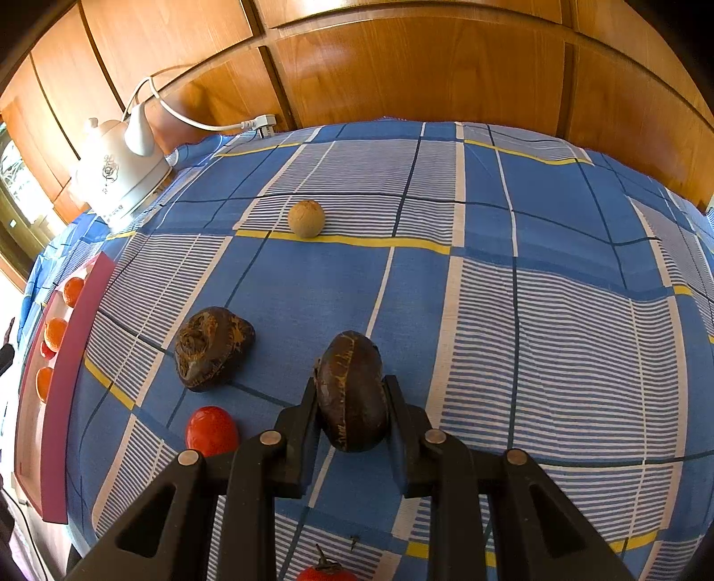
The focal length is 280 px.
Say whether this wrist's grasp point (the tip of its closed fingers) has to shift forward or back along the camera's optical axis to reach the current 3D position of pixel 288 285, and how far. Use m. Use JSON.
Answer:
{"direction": "forward", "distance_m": 0.034}

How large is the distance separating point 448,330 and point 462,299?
20 mm

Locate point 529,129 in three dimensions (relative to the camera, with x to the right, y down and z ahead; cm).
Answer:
(22.9, -23.4, 23.7)

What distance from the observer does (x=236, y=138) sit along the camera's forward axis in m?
0.35

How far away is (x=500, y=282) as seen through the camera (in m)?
0.14

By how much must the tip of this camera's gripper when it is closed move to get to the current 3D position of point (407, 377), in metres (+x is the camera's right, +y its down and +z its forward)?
(0.024, -0.007, -0.009)

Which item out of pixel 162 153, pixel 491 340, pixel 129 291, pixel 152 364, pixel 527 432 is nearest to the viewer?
pixel 527 432

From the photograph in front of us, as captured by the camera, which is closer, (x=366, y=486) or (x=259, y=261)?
(x=366, y=486)

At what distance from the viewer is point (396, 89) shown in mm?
257

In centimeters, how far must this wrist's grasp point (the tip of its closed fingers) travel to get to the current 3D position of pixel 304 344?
3.4

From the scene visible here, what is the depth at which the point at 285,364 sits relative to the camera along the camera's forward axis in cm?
13.6

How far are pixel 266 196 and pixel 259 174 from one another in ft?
0.18

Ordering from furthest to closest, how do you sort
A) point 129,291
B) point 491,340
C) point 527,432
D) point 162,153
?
point 162,153, point 129,291, point 491,340, point 527,432

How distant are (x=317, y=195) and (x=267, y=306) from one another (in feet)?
0.34

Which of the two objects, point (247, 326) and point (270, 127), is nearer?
point (247, 326)

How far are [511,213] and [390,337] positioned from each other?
126 mm

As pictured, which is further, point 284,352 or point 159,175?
point 159,175

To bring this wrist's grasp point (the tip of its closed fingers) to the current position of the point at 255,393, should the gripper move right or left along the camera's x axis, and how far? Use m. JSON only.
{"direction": "left", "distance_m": 0.050}

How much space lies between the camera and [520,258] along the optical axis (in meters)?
0.14

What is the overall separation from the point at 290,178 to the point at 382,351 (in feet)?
0.63

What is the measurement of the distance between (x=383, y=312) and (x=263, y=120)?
35.2 cm

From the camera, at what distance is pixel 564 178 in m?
0.17

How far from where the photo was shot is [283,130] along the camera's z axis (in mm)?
342

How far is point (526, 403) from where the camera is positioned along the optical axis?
3.95 inches

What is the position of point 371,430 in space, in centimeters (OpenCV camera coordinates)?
(0.7, 4.1, 8.8)

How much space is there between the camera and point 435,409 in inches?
4.31

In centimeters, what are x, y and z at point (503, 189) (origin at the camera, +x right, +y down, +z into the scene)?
(11.8, -9.5, 17.4)
